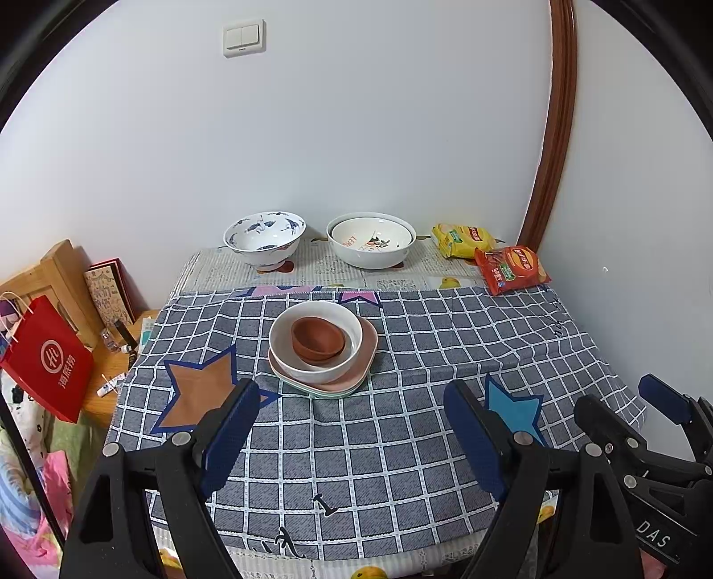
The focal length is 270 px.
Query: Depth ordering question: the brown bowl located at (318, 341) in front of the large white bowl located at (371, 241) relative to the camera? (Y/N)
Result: Y
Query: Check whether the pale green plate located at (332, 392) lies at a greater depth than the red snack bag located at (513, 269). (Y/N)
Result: N
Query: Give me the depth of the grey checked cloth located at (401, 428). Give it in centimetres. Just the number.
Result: 33.5
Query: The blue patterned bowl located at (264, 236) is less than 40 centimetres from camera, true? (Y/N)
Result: N
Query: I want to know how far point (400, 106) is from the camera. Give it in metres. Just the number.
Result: 0.494
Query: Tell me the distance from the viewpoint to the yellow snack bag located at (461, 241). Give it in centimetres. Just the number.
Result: 61.2
